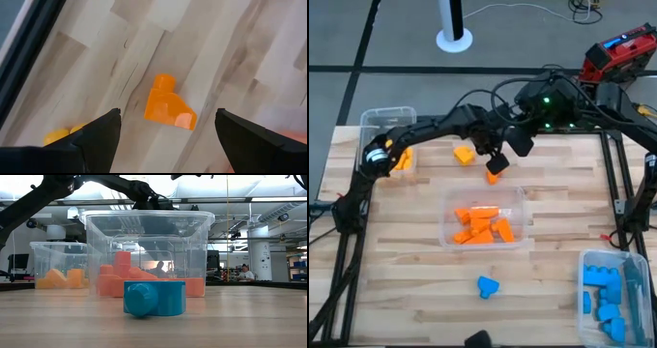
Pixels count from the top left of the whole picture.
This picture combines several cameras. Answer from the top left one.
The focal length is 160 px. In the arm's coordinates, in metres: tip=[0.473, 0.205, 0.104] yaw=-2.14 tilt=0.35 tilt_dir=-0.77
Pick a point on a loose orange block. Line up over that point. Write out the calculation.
Loose orange block: pixel (169, 107)
Where the gripper would land: (159, 104)
Error right in the image ≈ 0.012 m
Error up in the image ≈ -0.003 m
Image right, in the arm's axes = (cos(yaw), sin(yaw)) = (cos(-2.14), sin(-2.14)) = (-0.539, -0.842)
Image up, in the arm's axes = (-sin(yaw), cos(yaw)) = (0.842, -0.539)
Move = error right * image right + error up * image up = 0.012 * (-0.539, -0.842) + (-0.003) * (0.842, -0.539) = (-0.009, -0.008) m
Target = tip + move = (0.473, 0.205) + (-0.009, -0.008) = (0.464, 0.197) m
Distance to move = sqrt((-0.009)^2 + (-0.008)^2) = 0.012 m
Already lined up (within 0.02 m)? 0.012 < 0.02, so yes
